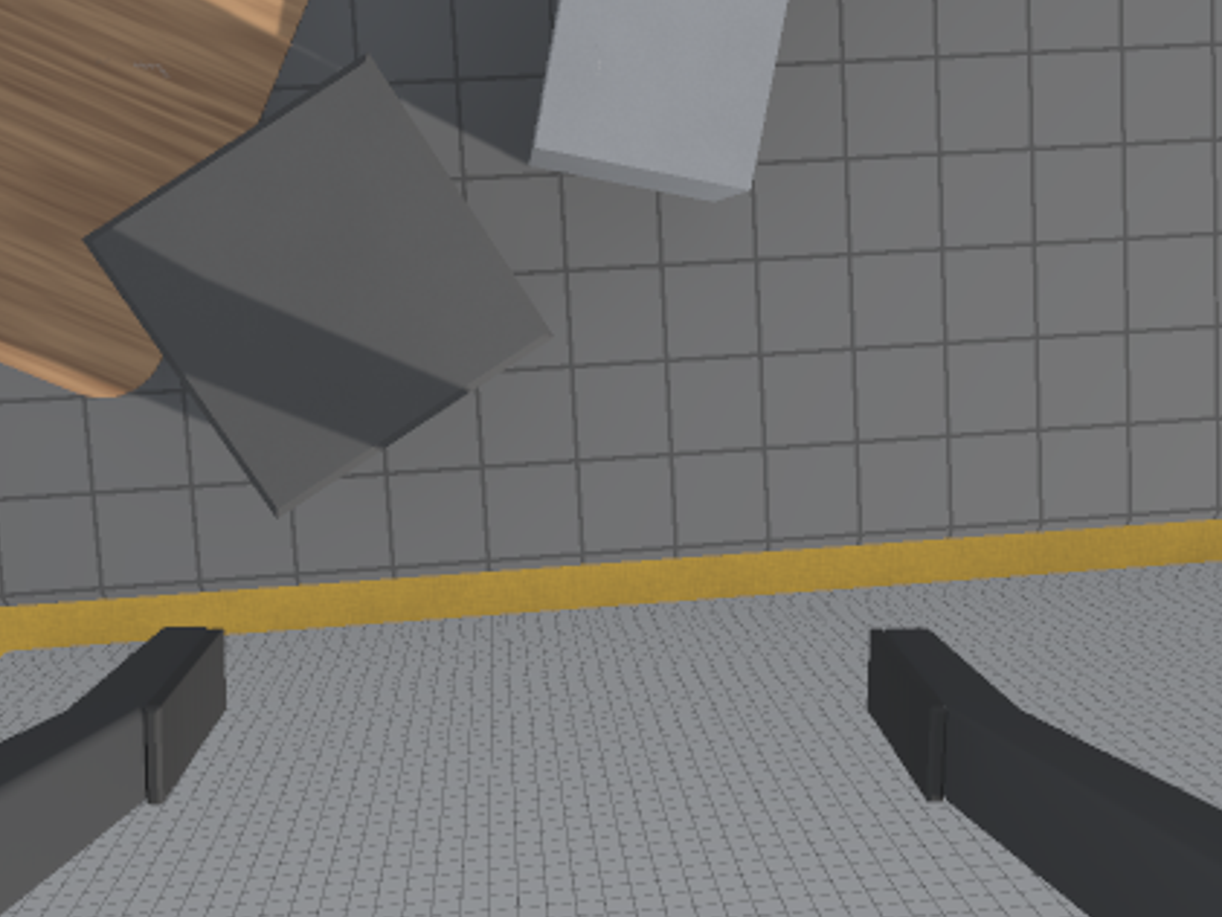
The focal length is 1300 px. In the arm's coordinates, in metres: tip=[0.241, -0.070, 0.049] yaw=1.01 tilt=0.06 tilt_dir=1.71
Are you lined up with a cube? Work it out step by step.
Cube: at (660, 65)
Where the gripper would land: (529, 525)
Error right in the image ~ 0.021 m
Error up in the image ~ 0.085 m
Image right, in the arm's axes = (cos(yaw), sin(yaw)) = (cos(1.01), sin(1.01)) = (0.532, 0.847)
Image up, in the arm's axes = (-sin(yaw), cos(yaw)) = (-0.847, 0.532)
Move = error right * image right + error up * image up = 0.021 * (0.532, 0.847) + 0.085 * (-0.847, 0.532) = (-0.061, 0.063) m
Target = tip + move = (0.241, -0.070) + (-0.061, 0.063) = (0.180, -0.007) m
Distance to move = sqrt((-0.061)**2 + 0.063**2) = 0.088 m
Lined up (within 0.02 m)? 0.088 >= 0.02, so no
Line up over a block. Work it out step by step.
Block: at (320, 285)
Where the gripper would land: (529, 525)
Error right in the image ~ -0.034 m
Error up in the image ~ 0.048 m
Image right, in the arm's axes = (cos(yaw), sin(yaw)) = (cos(1.01), sin(1.01)) = (0.532, 0.847)
Image up, in the arm's axes = (-sin(yaw), cos(yaw)) = (-0.847, 0.532)
Move = error right * image right + error up * image up = -0.034 * (0.532, 0.847) + 0.048 * (-0.847, 0.532) = (-0.059, -0.003) m
Target = tip + move = (0.241, -0.070) + (-0.059, -0.003) = (0.182, -0.073) m
Distance to move = sqrt((-0.059)**2 + (-0.003)**2) = 0.059 m
Lined up before moving (within 0.02 m)? 0.059 >= 0.02, so no
